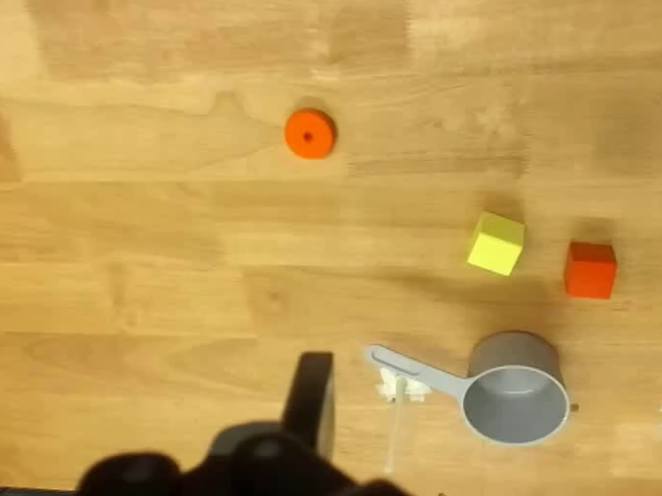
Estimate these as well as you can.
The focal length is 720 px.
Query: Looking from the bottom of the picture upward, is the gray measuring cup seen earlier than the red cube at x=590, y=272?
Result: yes
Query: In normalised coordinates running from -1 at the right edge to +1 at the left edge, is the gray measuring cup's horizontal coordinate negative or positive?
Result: negative
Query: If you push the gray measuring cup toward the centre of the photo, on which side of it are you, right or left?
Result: right
